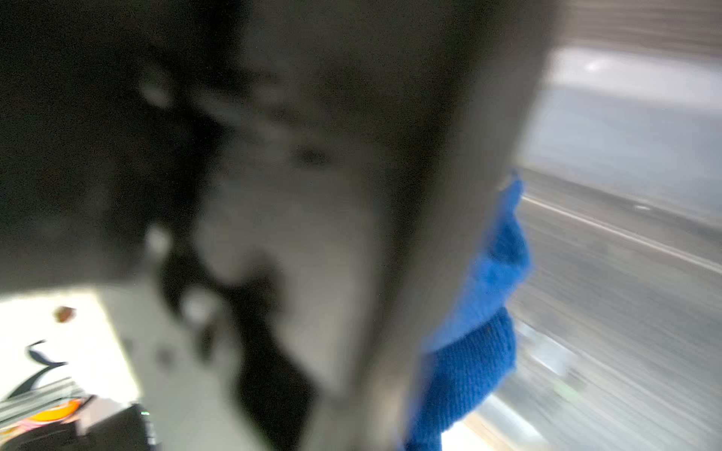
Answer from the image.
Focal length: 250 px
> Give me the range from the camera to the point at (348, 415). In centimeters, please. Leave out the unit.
3.9
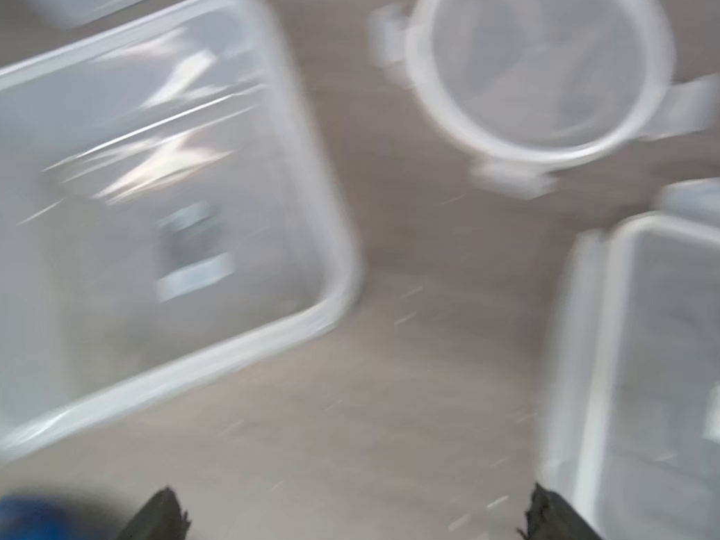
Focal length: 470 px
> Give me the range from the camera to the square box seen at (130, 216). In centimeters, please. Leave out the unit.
29.6
